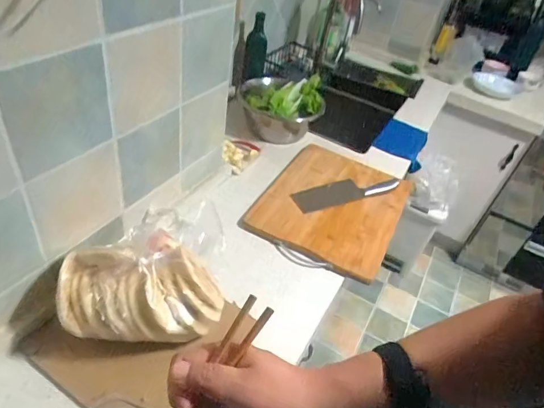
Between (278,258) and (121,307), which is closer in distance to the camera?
(121,307)

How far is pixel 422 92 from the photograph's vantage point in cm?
161.9

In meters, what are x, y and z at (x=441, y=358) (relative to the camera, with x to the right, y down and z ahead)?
(0.167, 0.152, 0.400)

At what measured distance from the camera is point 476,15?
1725 mm

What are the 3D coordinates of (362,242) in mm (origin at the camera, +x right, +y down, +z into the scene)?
(199, 85, 893)

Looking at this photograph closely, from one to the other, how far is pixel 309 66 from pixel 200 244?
3.529 ft

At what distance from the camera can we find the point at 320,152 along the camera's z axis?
3.597ft

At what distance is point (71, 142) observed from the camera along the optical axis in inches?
22.49

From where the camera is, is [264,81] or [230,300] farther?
[264,81]

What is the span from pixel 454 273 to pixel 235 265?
1560 mm

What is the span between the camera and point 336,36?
1.620 m

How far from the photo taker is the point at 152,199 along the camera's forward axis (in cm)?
79.6

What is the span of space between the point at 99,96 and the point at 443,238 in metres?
1.813

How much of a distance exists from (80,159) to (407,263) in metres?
1.584

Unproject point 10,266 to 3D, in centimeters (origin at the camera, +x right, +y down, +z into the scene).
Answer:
(-35.9, 8.6, 56.2)

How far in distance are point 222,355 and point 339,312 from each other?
1439 millimetres

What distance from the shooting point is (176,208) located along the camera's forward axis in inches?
33.62

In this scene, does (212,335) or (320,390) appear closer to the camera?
(320,390)

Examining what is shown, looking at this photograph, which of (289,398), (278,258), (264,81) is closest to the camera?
(289,398)

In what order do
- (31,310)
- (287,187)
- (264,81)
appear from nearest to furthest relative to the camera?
(31,310)
(287,187)
(264,81)

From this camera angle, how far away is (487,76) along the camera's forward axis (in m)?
1.703

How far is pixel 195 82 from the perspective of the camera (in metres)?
0.876

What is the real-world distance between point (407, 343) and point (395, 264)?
1.524 m
